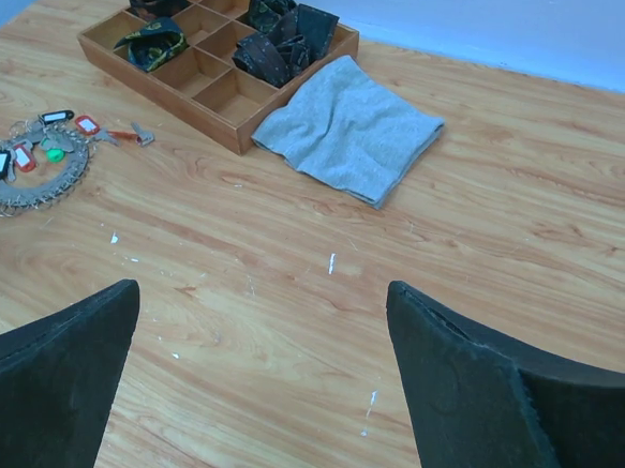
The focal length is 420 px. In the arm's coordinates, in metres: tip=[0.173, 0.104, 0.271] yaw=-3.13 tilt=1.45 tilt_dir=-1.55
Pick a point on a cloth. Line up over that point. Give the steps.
Cloth: at (344, 131)
Where the gripper would land: (283, 422)
Gap right in the picture ≈ 0.079 m
Gap up in the picture ≈ 0.336 m
Picture right, in the arm's axes = (cos(yaw), sin(yaw)) = (cos(-3.13), sin(-3.13)) = (-1.000, -0.012)
Picture up, in the arm's axes = (-sin(yaw), cos(yaw)) = (0.012, -1.000)
Move = gap right × picture right + gap up × picture up = 0.079 × (-1.000, -0.012) + 0.336 × (0.012, -1.000) = (-0.075, -0.337) m
New position = tip + move = (0.173, 0.104) + (-0.075, -0.337) = (0.098, -0.233) m
Distance to move = √((-0.075)² + (-0.337)²) = 0.345 m
Lined up before moving (within 0.02 m)? 0.345 ≥ 0.02, so no
